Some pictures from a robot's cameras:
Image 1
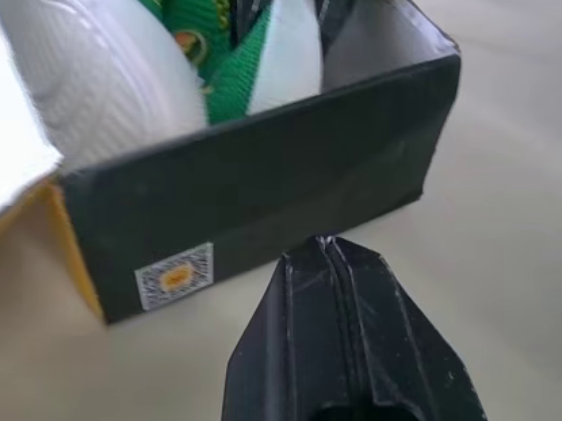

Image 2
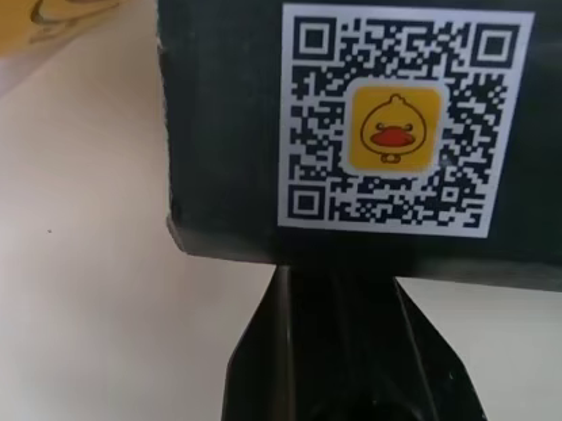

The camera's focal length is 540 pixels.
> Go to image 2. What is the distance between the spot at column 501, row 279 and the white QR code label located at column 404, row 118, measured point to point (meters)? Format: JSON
{"result_m": 0.024}
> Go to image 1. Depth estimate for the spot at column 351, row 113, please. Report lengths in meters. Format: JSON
{"result_m": 0.153}
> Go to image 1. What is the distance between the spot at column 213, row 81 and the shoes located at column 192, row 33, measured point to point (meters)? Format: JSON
{"result_m": 0.029}
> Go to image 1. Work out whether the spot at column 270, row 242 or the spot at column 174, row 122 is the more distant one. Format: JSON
{"result": "spot at column 270, row 242"}
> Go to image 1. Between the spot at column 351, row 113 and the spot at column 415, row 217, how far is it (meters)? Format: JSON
{"result_m": 0.069}
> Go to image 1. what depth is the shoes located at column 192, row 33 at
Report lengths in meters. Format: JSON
{"result_m": 0.190}
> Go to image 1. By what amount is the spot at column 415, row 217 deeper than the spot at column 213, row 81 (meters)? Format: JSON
{"result_m": 0.033}
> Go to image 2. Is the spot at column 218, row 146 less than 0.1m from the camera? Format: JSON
{"result": true}
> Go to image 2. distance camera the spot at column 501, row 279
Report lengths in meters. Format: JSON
{"result_m": 0.065}
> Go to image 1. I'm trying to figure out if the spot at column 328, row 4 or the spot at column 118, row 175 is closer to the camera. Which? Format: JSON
{"result": "spot at column 118, row 175"}
